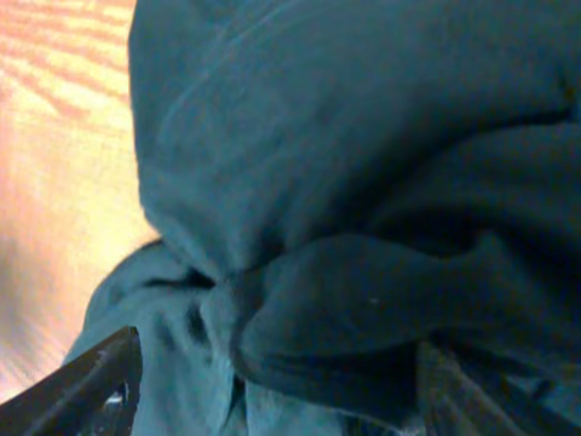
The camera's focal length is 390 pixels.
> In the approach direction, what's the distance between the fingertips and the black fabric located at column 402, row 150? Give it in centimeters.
4.1
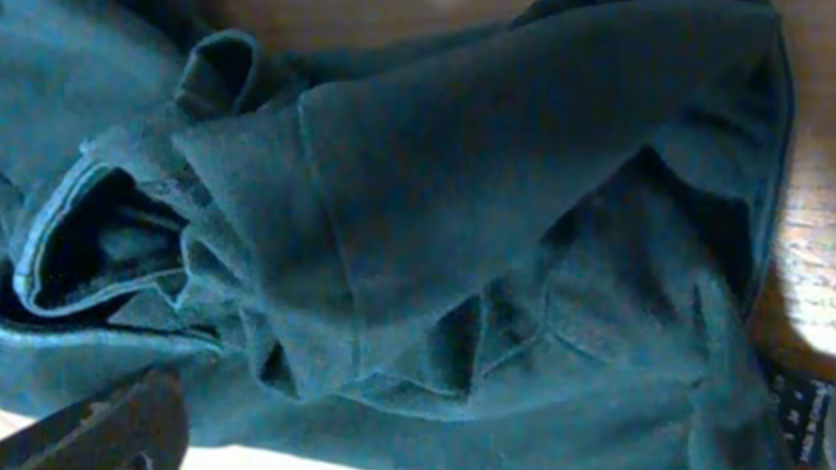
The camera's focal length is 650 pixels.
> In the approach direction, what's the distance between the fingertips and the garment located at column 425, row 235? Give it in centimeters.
2.6
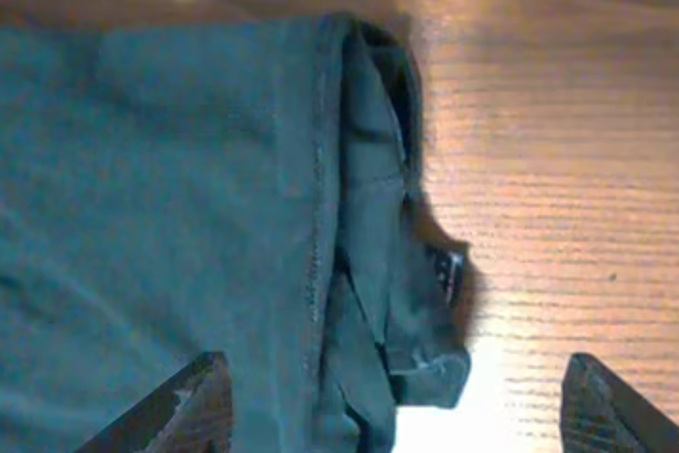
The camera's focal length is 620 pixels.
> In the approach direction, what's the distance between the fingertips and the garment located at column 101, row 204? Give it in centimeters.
8.9
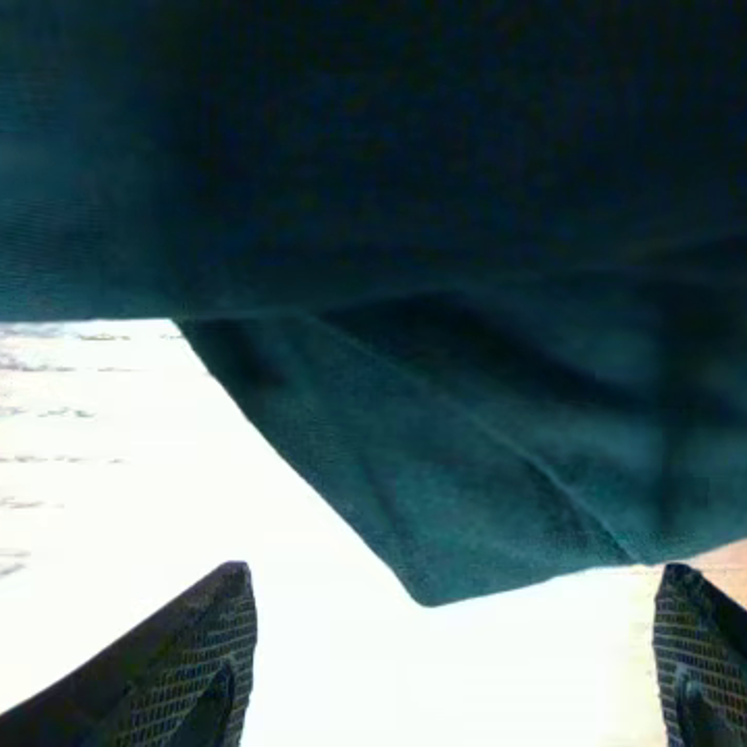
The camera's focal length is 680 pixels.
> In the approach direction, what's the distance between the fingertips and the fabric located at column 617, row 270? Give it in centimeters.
2.7
